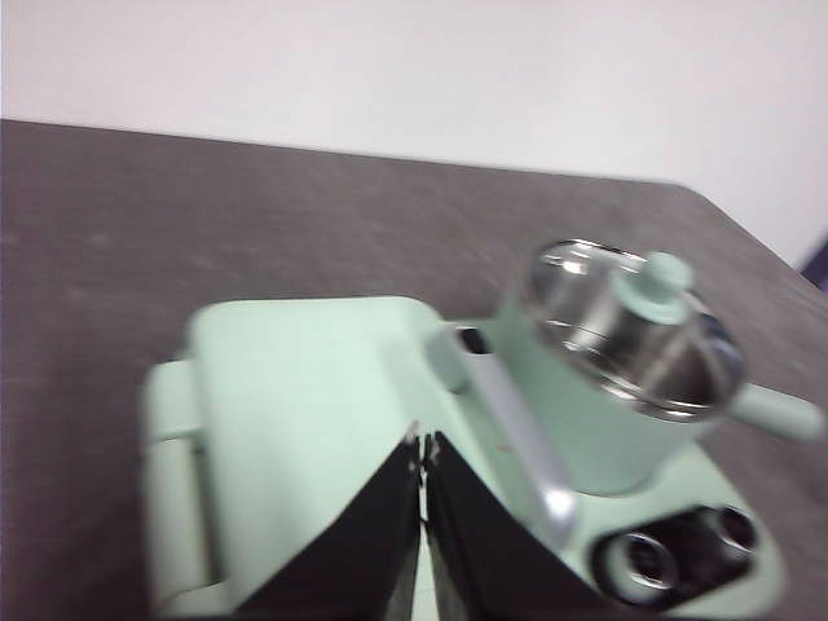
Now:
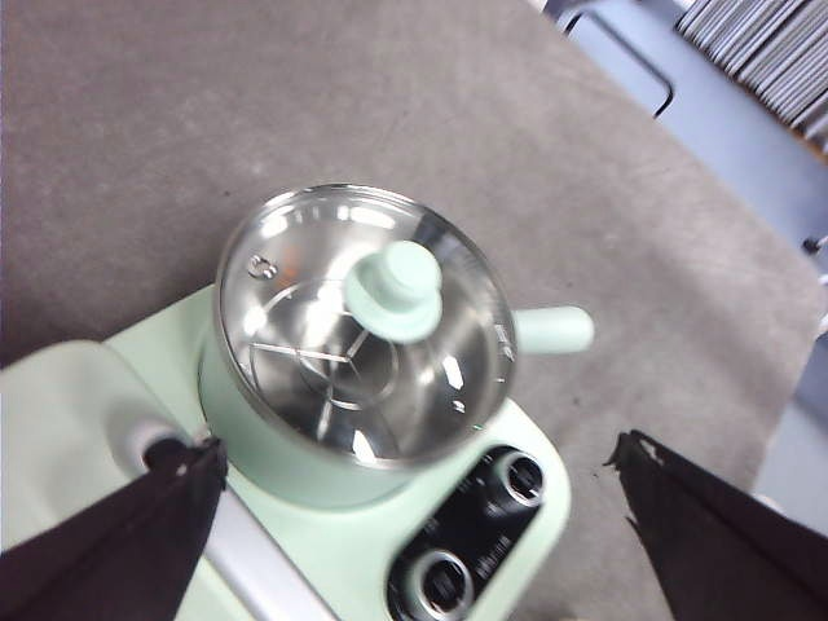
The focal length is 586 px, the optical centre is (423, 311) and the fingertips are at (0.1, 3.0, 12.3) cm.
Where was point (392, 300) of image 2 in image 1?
[651, 288]
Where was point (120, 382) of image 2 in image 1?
[433, 321]
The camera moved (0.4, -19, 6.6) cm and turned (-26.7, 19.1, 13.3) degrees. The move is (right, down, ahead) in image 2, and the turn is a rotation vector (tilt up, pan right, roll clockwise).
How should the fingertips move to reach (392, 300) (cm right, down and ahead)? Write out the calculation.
In image 1: (651, 288)
Lens distortion: small
With the camera's turn undone = (651, 288) rotated by (26.7, -19.1, -13.3) degrees = (415, -36)
Parallax in y = -36 - 300 = -336 px
Pixels from centre = -36 - 311 = -347 px
Depth = (focal length × move down - pixels from centre × move ahead) / parallax = (586 × (-19) - (-347) × 6.6) / (-336) = (-11134 - (-2290.2)) / (-336) = -8843.8 / (-336) = 26.3 cm
Right of the camera = (x - centre x) × depth / focal length = (392 - 423) × 26.3 / 586 = -1.4 cm
Down from the camera = (y - centre y) × depth / focal length = (300 - 311) × 26.3 / 586 = -0.5 cm
From the fingertips = (right, down, depth) - fingertips = (-1.4, -0.5, 26.3) - (0.1, 3.0, 12.3) = (-1.5, -3.5, 14.0) cm
Is that point where the fingertips would close? no
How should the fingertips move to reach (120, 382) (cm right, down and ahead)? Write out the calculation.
In image 1: (433, 321)
Lens distortion: small
With the camera's turn undone = (433, 321) rotated by (26.7, -19.1, -13.3) degrees = (185, 44)
Parallax in y = 44 - 382 = -338 px
Pixels from centre = 44 - 311 = -267 px
Depth = (focal length × move down - pixels from centre × move ahead) / parallax = (586 × (-19) - (-267) × 6.6) / (-338) = (-11134 - (-1762.2)) / (-338) = -9371.8 / (-338) = 27.7 cm
Right of the camera ≈ -14.2 cm
Down from the camera ≈ 3.3 cm
From the fingertips = (right, down, depth) - fingertips = (-14.2, 3.3, 27.7) - (0.1, 3.0, 12.3) = (-14.3, 0.3, 15.4) cm
Is that point where the fingertips would close? no
